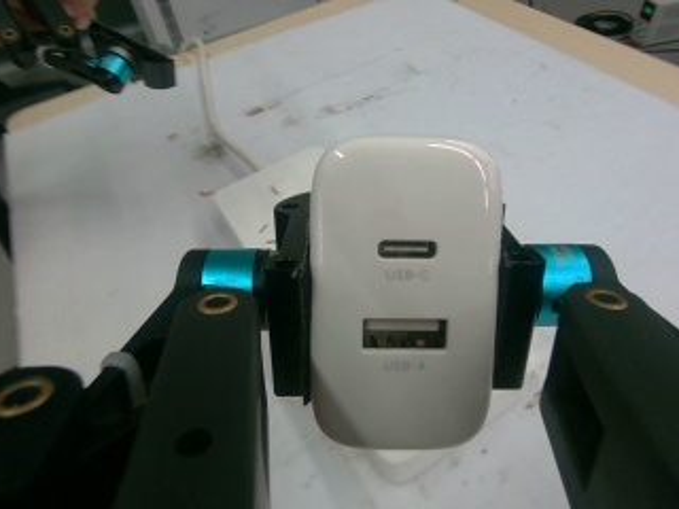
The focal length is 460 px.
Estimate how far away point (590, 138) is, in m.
0.351
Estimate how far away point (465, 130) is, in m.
0.377
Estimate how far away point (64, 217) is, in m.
0.368
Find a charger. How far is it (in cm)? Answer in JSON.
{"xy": [406, 196], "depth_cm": 8.1}
